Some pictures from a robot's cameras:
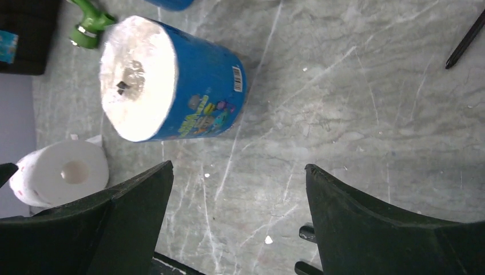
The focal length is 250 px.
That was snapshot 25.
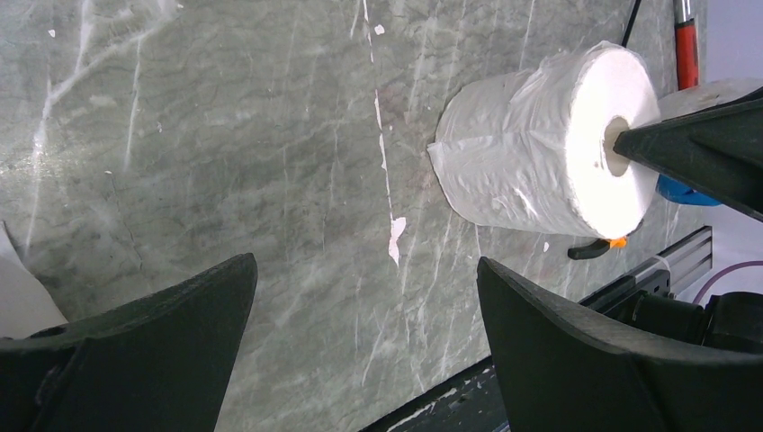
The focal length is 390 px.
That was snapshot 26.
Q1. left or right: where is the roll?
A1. right

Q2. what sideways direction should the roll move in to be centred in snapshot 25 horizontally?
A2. right

